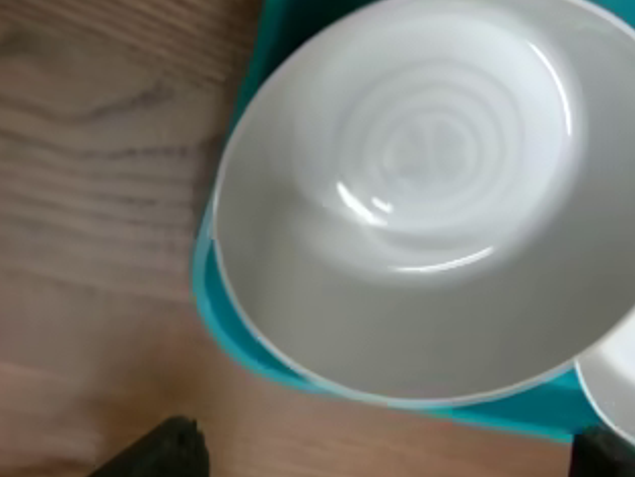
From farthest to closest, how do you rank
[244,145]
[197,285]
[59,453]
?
[59,453] → [197,285] → [244,145]

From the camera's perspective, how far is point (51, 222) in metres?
0.214

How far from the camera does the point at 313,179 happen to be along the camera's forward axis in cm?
19.7

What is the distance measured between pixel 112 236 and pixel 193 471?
5.35 inches

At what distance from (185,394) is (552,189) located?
0.504 ft

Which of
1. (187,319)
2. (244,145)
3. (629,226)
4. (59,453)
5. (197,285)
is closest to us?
(244,145)

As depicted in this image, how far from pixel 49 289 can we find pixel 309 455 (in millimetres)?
123

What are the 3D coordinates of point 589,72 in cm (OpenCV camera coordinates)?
(7.2, -4.4, 16.6)

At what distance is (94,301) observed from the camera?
0.231 metres

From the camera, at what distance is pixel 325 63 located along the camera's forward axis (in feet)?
0.572

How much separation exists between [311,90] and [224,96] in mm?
29

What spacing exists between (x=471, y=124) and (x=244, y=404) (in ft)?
0.461

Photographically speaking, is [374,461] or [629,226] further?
[374,461]

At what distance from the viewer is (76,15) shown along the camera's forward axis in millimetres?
180

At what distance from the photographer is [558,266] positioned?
19.8 centimetres

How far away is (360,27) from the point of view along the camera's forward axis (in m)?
0.169

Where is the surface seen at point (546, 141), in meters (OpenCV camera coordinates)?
(0.069, -0.029, 0.191)

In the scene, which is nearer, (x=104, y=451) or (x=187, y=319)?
(x=187, y=319)

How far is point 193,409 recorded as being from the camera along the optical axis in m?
0.261

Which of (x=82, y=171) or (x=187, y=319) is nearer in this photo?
(x=82, y=171)

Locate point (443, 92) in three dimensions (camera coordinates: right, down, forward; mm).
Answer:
(36, -42, 184)

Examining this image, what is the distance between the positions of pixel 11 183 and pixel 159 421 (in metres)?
0.108

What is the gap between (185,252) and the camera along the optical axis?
0.728 ft
